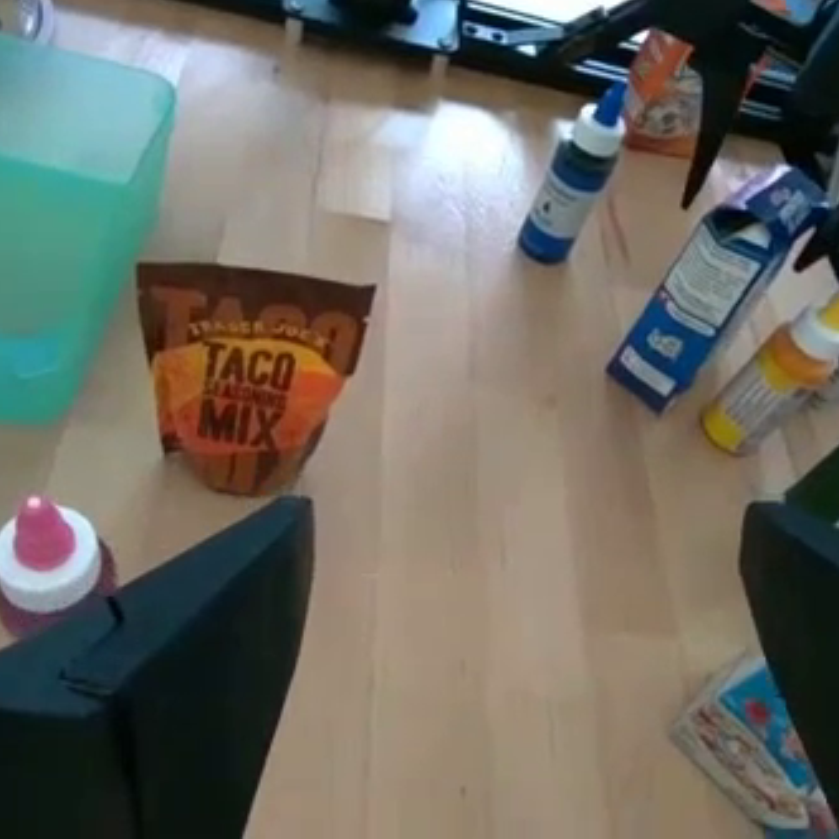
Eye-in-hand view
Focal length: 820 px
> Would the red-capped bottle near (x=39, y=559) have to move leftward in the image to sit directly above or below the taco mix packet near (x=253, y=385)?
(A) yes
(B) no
(B) no
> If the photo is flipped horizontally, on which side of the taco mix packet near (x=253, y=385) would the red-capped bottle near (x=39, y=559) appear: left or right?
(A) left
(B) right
(B) right
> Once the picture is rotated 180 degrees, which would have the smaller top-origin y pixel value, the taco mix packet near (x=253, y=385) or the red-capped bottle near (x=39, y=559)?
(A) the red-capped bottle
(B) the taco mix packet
(A) the red-capped bottle
